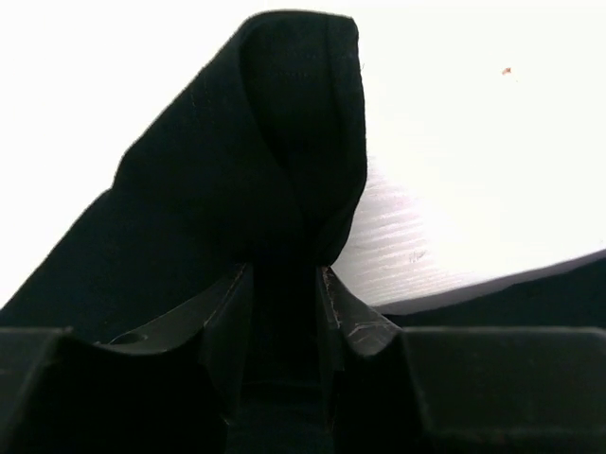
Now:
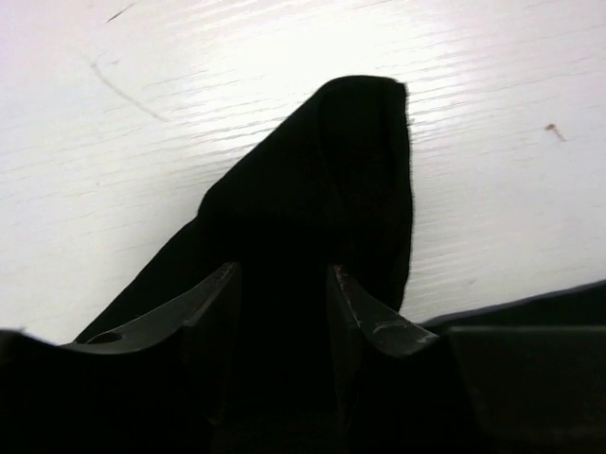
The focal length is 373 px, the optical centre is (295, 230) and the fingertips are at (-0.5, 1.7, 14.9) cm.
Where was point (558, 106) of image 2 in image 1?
[513, 44]
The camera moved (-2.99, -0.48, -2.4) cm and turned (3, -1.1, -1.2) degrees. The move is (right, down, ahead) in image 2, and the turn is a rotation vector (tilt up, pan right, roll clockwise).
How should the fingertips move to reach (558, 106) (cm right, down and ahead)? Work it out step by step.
Same point in image 1: (513, 44)
Lens distortion: small
Corrected for the turn = (513, 44) rotated by (-3, 1.1, 1.2) degrees = (521, 70)
Shift in x = 521 − 558 = -37 px
Pixels from centre = 521 − 295 = 226 px
Depth = (focal length × move right − pixels from centre × move ahead) ÷ shift = (373 × (-2.99) − 226 × (-2.4)) ÷ (-37) = (-1115.27 − (-542.4)) ÷ (-37) = -572.87 ÷ (-37) = 15.5 cm
Right of the camera ≈ 11.0 cm
Down from the camera ≈ -5.3 cm
Offset = (right, down, depth) − fingertips = (11.0, -5.3, 15.5) − (-0.5, 1.7, 14.9) = (11.5, -7.0, 0.6) cm
Between the fingers? no
